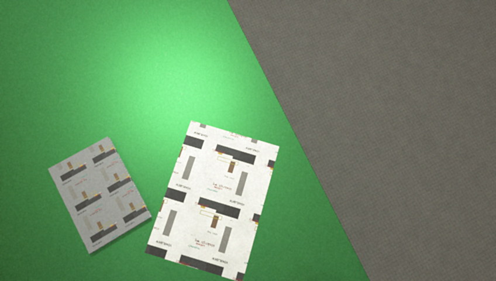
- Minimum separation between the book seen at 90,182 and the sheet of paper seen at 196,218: 1 cm
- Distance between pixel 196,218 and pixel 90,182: 24 cm
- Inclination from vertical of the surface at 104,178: 90°
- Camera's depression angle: 77°
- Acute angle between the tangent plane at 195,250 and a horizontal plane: 0°
